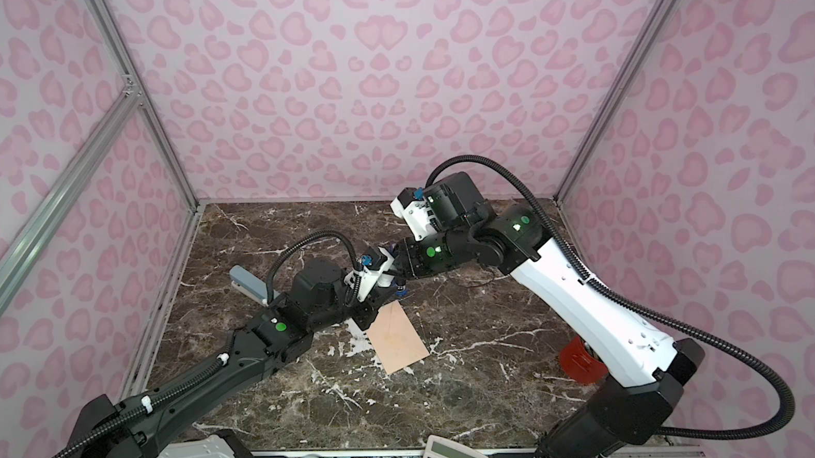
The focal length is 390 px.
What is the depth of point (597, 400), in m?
0.470
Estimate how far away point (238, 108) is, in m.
1.028
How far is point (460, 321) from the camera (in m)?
0.966
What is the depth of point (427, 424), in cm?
81.1
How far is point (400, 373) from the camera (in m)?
0.878
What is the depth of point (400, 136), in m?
1.098
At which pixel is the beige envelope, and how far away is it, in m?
(397, 345), 0.931 m
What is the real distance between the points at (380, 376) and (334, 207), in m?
0.540
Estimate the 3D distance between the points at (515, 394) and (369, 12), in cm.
90.5
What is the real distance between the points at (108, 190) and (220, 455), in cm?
62.9
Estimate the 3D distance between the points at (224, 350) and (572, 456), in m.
0.556
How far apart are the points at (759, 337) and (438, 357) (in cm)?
57.0
